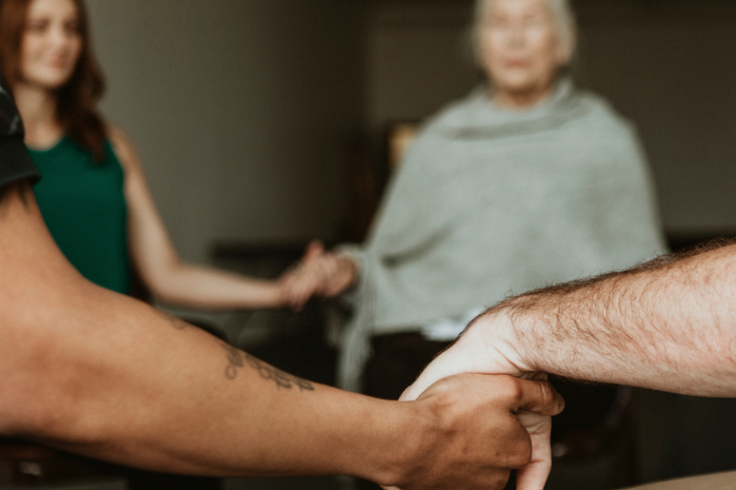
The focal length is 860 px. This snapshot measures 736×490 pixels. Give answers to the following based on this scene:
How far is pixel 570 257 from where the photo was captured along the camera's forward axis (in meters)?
1.93

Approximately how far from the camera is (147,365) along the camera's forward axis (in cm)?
66

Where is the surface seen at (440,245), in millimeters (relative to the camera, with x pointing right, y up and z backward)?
(175, 0, -2063)

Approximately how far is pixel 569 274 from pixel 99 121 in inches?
45.0

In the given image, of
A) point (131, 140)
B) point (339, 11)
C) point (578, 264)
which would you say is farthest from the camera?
point (339, 11)

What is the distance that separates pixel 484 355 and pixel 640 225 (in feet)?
4.09

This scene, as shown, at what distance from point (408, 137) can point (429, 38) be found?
187 cm

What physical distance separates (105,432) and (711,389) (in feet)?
1.59

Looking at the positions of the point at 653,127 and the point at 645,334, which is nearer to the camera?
the point at 645,334

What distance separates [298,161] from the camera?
7159 millimetres

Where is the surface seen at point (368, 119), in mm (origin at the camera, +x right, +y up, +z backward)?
(5, 1473, -10090)

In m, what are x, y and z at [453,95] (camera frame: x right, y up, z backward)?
(0.99, 1.72, -9.85)

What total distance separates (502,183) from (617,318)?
4.33ft

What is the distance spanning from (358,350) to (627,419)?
630 millimetres

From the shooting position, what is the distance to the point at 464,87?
9837 mm

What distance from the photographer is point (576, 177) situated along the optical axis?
1993 millimetres

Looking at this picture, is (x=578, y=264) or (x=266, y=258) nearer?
(x=578, y=264)

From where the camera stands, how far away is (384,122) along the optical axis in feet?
33.3

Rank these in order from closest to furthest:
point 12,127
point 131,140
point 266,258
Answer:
point 12,127, point 131,140, point 266,258

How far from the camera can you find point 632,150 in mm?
2060

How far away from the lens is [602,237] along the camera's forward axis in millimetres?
1961

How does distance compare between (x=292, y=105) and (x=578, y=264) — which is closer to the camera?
(x=578, y=264)

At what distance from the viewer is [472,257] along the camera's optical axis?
1993 millimetres
